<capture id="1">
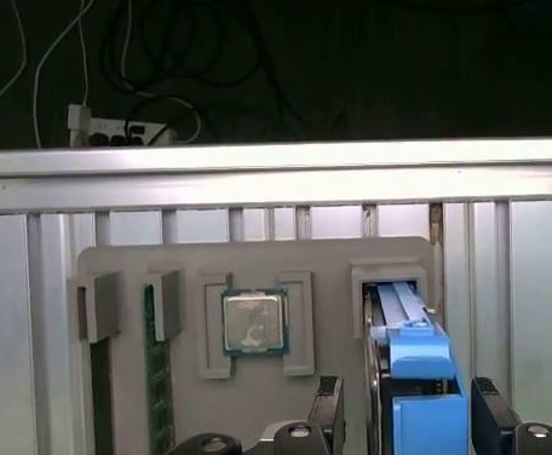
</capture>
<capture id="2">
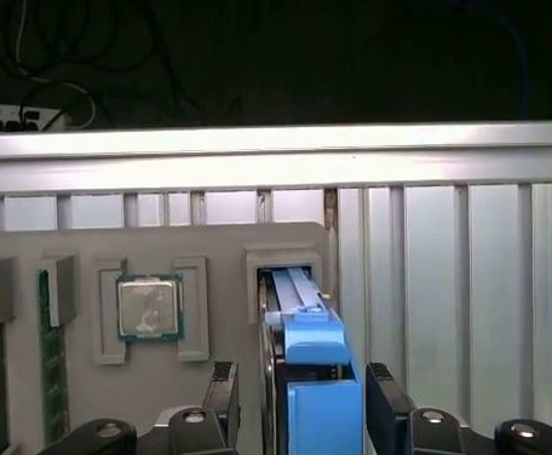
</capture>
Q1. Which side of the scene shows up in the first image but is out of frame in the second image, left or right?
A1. Left

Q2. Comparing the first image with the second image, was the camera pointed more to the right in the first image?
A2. No

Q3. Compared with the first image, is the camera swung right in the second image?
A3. Yes

